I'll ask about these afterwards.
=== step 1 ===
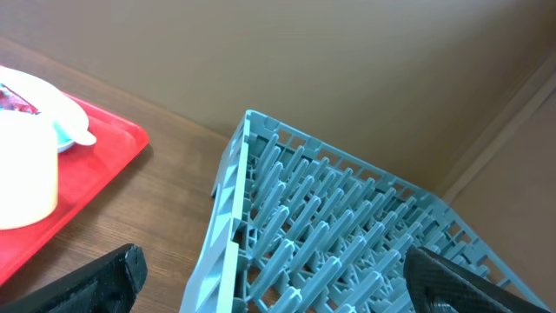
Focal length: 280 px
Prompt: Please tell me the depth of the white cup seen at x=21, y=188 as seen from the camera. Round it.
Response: 23 cm

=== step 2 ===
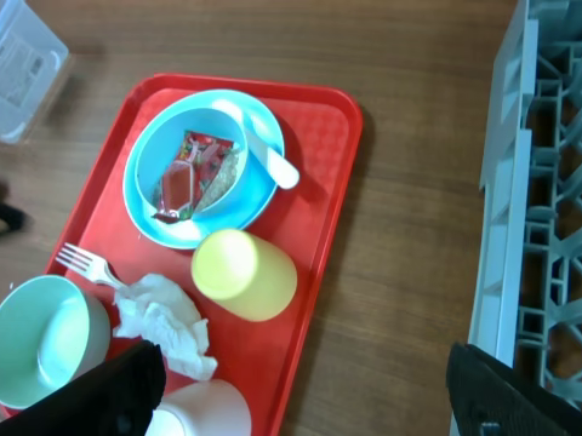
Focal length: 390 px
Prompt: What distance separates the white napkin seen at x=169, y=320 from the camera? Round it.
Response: 32 cm

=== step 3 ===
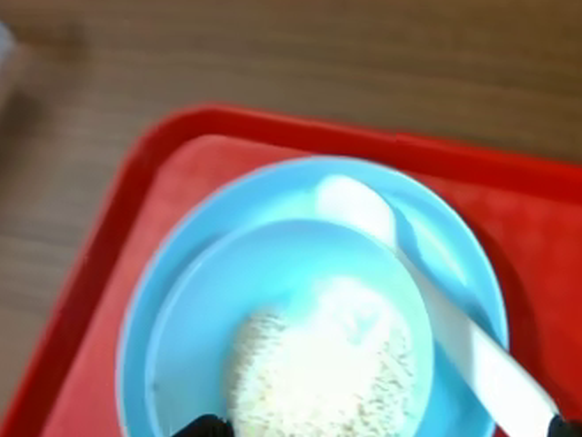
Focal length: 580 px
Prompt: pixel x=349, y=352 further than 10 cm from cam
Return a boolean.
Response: true

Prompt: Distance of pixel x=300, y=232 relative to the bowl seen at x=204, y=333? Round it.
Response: 7 cm

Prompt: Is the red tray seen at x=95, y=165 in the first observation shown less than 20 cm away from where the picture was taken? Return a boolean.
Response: false

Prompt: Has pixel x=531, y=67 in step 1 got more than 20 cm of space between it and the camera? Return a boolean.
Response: true

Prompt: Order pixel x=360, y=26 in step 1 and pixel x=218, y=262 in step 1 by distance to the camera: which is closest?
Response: pixel x=218, y=262 in step 1

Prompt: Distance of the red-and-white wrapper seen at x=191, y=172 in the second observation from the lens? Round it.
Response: 37 cm

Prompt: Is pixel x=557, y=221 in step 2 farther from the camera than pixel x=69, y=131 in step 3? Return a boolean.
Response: false

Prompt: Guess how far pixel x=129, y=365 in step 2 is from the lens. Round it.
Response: 8 cm

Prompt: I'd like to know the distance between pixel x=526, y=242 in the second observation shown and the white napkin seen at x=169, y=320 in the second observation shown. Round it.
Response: 29 cm

